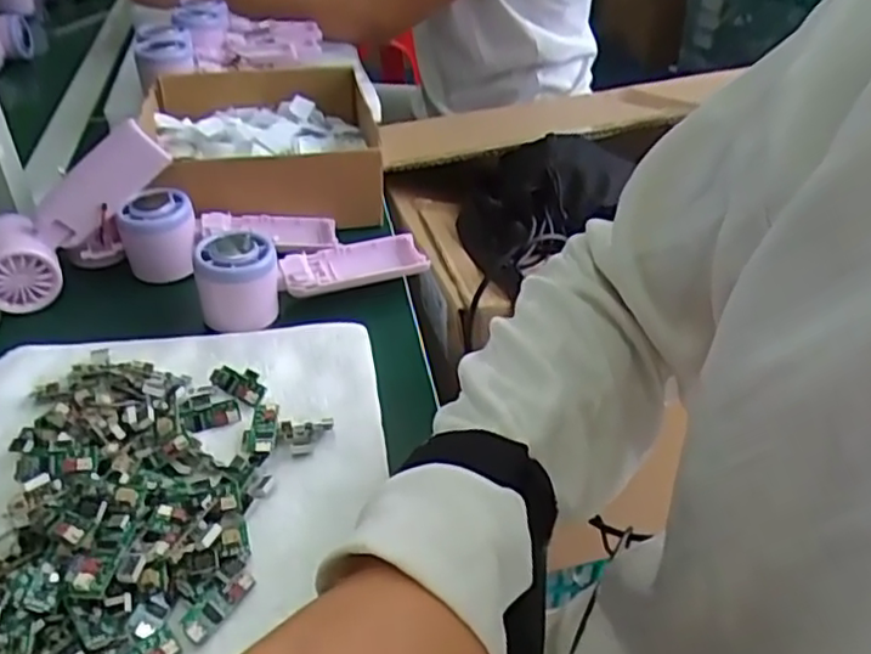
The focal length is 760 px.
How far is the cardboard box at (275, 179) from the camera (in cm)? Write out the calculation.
Endpoints: (140, 125), (377, 125)
Actual size: about 21.5 cm
Apparent size = 377 - 140 = 237 px
Depth = focal length * actual size / apparent size = 760 * 21.5 / 237 = 68.9 cm
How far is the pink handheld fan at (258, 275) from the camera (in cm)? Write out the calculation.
Endpoints: (195, 284), (428, 264)
Actual size: about 16.7 cm
Apparent size = sqrt((428 - 195)^2 + (284 - 264)^2) = 234 px
Depth = focal length * actual size / apparent size = 760 * 16.7 / 234 = 54.2 cm
